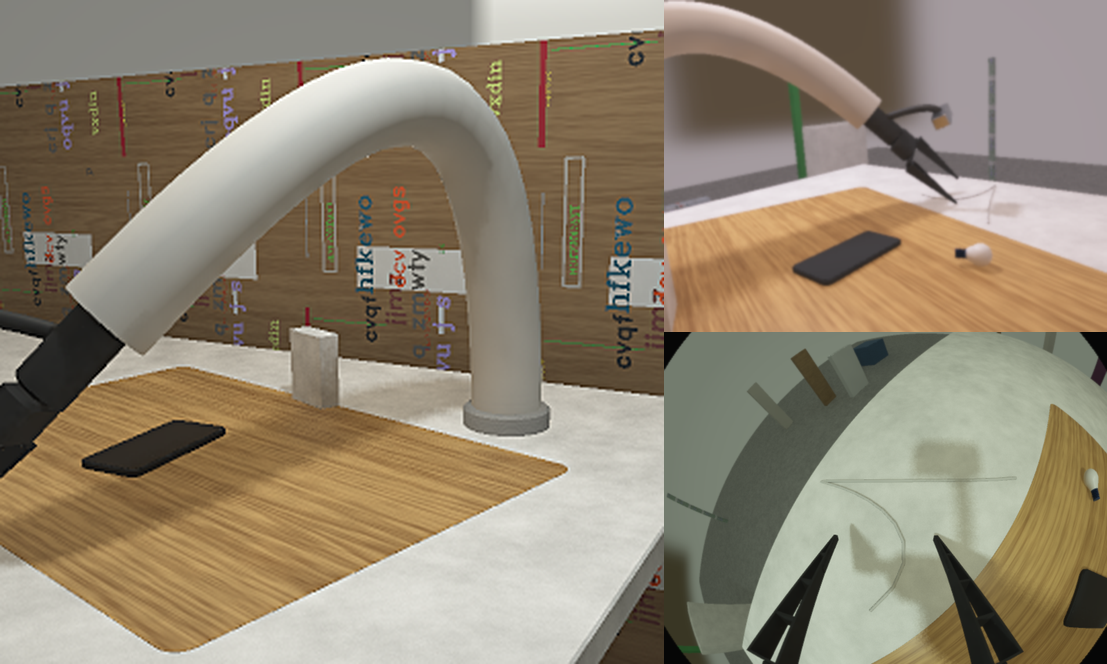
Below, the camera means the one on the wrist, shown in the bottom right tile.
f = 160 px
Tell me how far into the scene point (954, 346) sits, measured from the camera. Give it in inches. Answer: 11.2
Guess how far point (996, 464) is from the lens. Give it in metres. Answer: 0.147
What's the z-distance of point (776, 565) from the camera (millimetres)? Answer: 181
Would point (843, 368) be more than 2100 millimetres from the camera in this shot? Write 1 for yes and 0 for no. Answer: 0
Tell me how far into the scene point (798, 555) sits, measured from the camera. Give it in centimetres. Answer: 17.6
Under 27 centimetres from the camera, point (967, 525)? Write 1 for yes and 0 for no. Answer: 1
